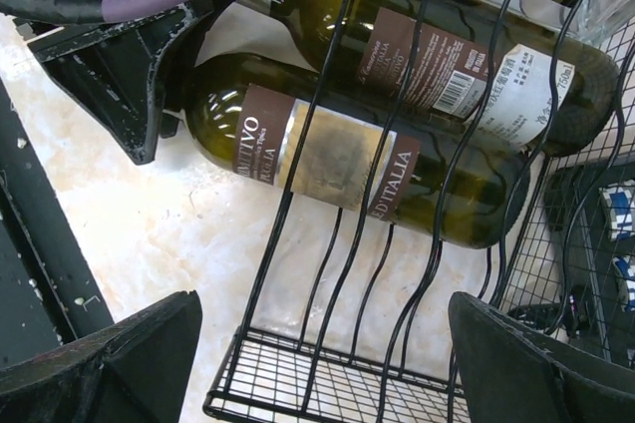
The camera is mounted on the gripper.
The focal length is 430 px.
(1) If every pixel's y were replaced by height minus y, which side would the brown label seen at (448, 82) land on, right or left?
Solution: Right
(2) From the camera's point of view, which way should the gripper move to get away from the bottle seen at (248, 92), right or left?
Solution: Right
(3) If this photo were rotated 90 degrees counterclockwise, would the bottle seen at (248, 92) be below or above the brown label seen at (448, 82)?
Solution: Below
